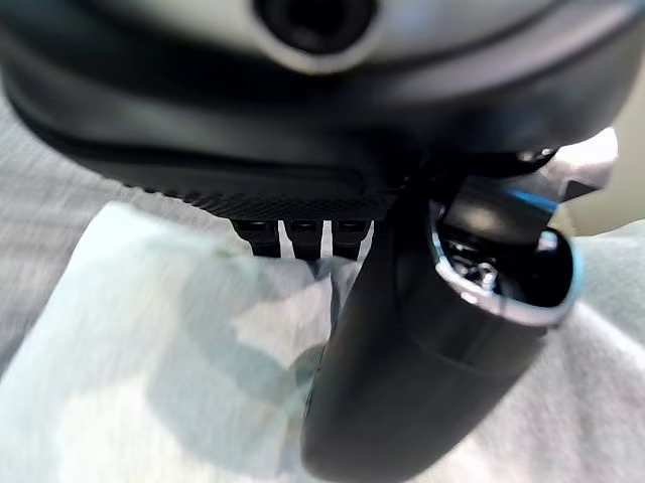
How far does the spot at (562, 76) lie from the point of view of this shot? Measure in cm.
4.7 centimetres
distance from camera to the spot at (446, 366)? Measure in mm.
67 millimetres
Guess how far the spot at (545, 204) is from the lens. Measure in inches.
2.5 inches
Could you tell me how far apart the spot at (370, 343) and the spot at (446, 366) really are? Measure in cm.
2.1 centimetres
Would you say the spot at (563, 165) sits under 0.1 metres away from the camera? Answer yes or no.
yes
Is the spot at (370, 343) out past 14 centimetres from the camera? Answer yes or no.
no
